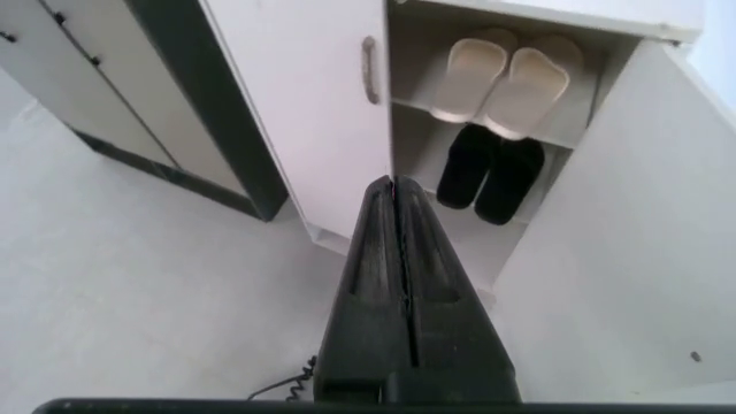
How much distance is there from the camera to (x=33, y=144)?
1.573 meters

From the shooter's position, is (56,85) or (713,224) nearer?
(713,224)

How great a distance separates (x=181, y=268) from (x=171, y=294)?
88 millimetres

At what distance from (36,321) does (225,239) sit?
24.96 inches

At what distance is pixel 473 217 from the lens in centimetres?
103.8

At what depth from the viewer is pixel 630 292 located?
41.5 cm

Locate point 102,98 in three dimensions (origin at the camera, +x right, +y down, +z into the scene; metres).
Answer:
(-0.709, -0.288, 1.027)

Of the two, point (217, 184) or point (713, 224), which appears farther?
point (217, 184)

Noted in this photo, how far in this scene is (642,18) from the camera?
0.342m

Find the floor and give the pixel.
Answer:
(151, 300)

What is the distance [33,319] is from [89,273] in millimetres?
198

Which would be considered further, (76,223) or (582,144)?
(76,223)

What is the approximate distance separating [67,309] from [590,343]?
1447 millimetres

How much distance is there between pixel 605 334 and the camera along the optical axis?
476 mm

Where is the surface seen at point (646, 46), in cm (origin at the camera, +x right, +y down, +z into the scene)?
(26.7, -14.8, 35.3)

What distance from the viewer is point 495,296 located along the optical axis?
921 mm

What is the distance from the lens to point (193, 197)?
4.486 feet

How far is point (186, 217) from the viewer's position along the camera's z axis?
132.7cm
